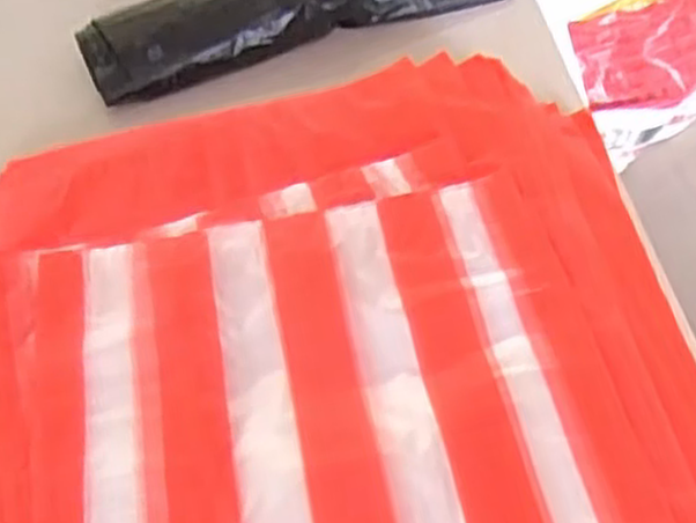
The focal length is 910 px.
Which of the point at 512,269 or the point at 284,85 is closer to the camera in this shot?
the point at 512,269

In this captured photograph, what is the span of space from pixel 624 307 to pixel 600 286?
0.060ft

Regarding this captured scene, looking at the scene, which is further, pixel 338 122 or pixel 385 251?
pixel 338 122

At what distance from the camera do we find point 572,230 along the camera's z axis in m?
0.566

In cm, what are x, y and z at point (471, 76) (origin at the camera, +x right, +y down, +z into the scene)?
(8.6, -12.9, 63.1)

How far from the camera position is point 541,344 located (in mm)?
510

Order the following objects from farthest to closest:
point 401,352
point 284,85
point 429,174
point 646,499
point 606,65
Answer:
1. point 606,65
2. point 284,85
3. point 429,174
4. point 401,352
5. point 646,499

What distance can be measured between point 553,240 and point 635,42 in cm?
60.5

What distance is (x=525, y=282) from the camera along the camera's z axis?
1.751 feet

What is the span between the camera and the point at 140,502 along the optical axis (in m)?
0.470

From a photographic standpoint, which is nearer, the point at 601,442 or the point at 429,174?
the point at 601,442

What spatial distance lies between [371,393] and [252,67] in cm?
33.4

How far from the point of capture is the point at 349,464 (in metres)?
0.480

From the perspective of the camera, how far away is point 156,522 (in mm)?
465

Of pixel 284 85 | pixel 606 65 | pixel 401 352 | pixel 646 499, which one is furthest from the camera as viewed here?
pixel 606 65

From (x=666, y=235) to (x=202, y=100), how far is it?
700mm

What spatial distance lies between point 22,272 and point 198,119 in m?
0.163

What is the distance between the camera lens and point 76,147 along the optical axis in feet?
2.058

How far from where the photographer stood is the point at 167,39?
0.688 metres

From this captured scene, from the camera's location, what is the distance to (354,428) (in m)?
0.491

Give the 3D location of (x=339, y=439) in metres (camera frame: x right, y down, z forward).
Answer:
(-0.005, 0.094, 0.488)

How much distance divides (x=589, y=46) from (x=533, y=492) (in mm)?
734

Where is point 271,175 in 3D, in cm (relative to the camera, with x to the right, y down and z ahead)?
(-5.0, -5.6, 59.5)
